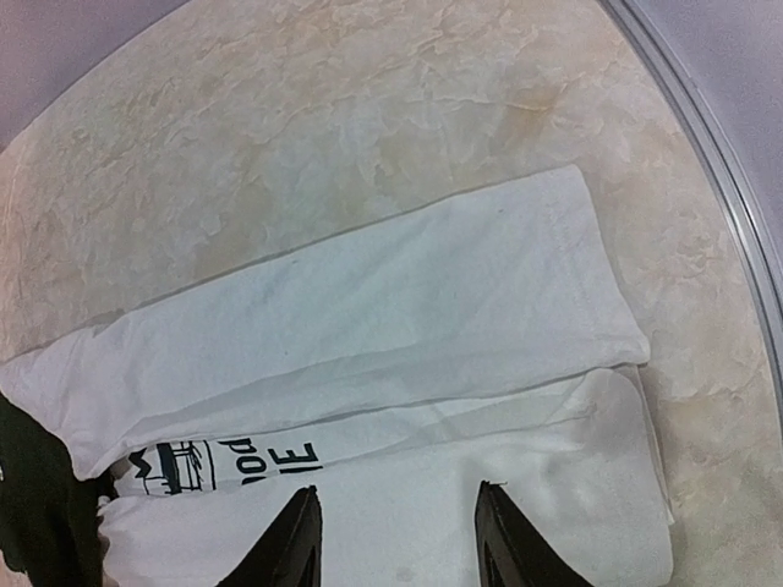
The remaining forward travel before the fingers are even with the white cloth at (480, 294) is 13 cm.
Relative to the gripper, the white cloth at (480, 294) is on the right.
